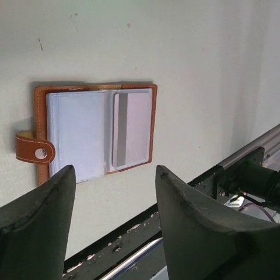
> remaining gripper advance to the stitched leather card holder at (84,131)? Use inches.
The stitched leather card holder at (84,131) is 3.7 in ahead.
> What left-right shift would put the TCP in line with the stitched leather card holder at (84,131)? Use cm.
It's 3.2 cm left.
